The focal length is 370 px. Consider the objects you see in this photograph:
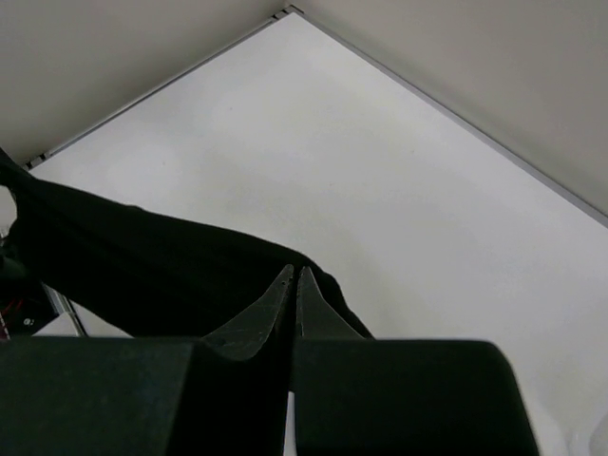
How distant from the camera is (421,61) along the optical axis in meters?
0.67

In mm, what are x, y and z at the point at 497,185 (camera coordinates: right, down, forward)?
(303, -65, 608)

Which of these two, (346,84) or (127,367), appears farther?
(346,84)

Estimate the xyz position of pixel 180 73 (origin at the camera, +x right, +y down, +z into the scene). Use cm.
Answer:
(-28.8, -33.2, 81.1)

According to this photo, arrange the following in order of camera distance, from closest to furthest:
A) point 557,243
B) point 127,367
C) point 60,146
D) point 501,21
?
point 127,367, point 501,21, point 557,243, point 60,146

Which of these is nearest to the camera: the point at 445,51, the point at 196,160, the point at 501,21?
the point at 501,21

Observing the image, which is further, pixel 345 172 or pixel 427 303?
pixel 345 172

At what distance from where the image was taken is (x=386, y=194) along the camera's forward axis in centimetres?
61.9

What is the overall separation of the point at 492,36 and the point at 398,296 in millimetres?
397

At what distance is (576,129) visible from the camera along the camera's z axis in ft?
1.71

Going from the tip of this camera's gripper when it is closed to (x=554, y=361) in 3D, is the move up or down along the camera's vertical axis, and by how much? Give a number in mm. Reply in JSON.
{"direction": "down", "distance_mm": 159}

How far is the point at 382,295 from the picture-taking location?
542mm

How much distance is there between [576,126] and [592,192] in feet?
0.38

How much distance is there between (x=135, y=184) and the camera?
680 mm

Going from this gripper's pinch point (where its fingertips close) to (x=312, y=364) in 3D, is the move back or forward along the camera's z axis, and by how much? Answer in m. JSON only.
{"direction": "back", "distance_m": 0.117}

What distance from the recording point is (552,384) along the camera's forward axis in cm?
47.0

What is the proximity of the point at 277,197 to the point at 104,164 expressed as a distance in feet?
1.16

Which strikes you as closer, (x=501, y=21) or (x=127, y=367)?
(x=127, y=367)

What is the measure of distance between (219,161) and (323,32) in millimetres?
393

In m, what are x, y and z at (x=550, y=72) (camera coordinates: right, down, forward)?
(0.321, -0.206, 0.496)

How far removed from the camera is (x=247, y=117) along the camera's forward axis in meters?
0.73

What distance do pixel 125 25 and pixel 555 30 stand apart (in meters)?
0.73

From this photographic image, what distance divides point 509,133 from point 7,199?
0.91m

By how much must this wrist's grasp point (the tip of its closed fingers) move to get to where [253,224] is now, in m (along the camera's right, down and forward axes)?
(-0.092, -0.020, 0.467)

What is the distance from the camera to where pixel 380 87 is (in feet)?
2.40

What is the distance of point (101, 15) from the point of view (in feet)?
2.23

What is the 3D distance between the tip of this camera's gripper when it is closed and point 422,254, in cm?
45.1
